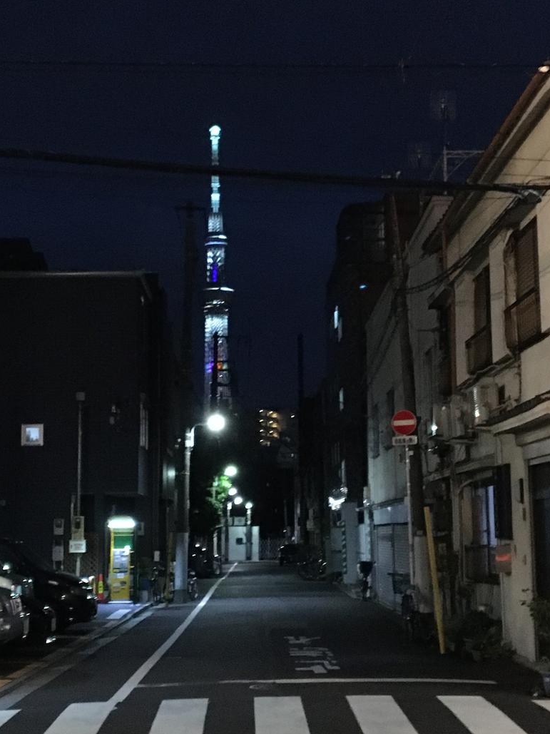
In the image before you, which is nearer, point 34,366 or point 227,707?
point 227,707

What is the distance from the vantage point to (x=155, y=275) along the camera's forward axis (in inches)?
1536

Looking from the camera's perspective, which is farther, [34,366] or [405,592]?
[34,366]

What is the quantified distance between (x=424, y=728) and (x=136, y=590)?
22.0 meters

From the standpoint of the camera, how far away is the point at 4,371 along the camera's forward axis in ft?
108

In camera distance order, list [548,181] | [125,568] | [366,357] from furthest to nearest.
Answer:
[366,357] → [125,568] → [548,181]

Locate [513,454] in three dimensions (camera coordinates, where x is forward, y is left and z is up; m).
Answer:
(16.03, -3.76, -1.37)

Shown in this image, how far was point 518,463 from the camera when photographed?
15803mm

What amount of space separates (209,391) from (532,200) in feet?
194

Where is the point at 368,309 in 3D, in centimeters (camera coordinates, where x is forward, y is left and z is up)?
(4492, -412, 252)

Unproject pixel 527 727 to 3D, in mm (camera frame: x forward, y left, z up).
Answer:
(10146, -2511, -3583)

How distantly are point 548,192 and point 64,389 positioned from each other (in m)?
21.7

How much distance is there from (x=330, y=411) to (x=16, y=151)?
4392 cm

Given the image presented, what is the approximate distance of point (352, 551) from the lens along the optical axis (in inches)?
1624

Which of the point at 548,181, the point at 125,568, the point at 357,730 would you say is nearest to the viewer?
the point at 357,730

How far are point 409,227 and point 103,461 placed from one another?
688 inches

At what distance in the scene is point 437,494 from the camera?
21640 millimetres

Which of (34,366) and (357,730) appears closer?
(357,730)

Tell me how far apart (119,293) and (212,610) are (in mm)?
11062

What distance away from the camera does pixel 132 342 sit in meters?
33.1

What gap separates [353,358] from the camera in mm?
44417

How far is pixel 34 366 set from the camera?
32.9 metres

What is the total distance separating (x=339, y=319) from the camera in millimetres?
48225
